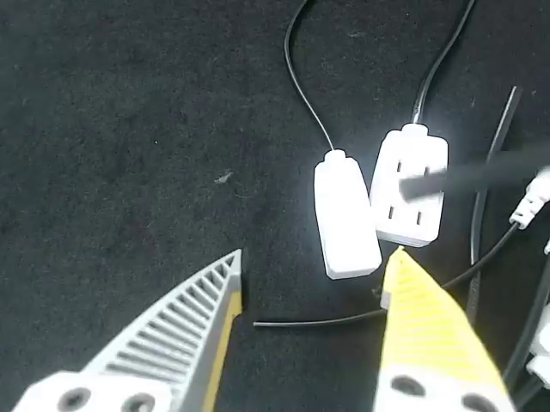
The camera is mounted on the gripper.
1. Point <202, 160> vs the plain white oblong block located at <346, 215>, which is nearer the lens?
the plain white oblong block located at <346, 215>
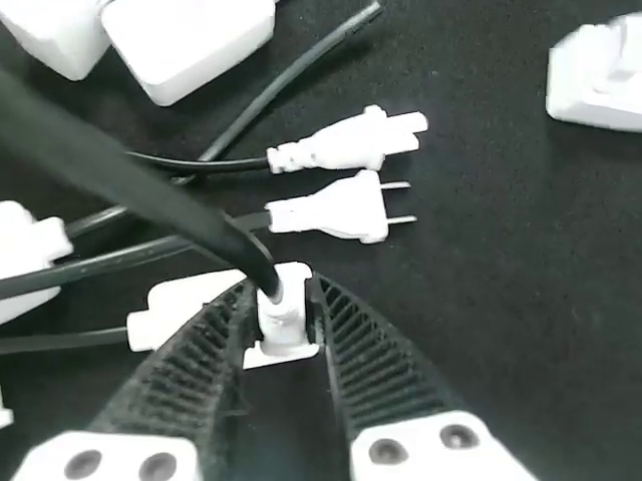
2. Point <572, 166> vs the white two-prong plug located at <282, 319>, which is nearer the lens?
the white two-prong plug located at <282, 319>
